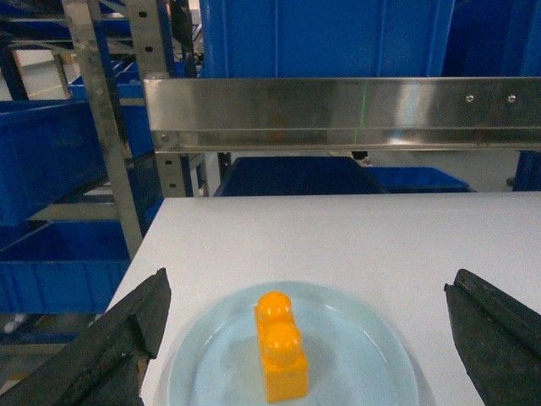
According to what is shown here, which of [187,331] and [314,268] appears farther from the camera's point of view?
[314,268]

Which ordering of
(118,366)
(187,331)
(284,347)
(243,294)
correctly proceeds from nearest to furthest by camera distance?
(118,366) < (284,347) < (187,331) < (243,294)

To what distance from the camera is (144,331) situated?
0.09m

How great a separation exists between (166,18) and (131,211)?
35.3 centimetres

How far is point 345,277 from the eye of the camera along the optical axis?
37.2 centimetres

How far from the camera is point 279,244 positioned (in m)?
0.43

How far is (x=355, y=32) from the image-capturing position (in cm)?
43.0

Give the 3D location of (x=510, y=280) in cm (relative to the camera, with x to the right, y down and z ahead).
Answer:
(25.5, 7.4, 37.4)

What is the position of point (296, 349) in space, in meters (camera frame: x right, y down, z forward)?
(0.012, 0.094, 0.234)

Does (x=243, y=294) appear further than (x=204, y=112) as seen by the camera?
No

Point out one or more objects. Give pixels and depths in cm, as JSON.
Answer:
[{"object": "pale blue plate", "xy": [363, 356], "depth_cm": 28.1}, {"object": "orange-yellow block", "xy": [281, 358], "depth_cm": 23.1}]

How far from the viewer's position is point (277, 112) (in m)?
0.46

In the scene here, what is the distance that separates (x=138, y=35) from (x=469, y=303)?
601 millimetres

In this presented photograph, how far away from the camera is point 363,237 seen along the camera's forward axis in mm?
440

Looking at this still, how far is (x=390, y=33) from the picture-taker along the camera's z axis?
0.43 m

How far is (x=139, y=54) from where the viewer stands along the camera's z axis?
545mm

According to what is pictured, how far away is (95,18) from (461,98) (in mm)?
540

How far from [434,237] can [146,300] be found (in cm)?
42.7
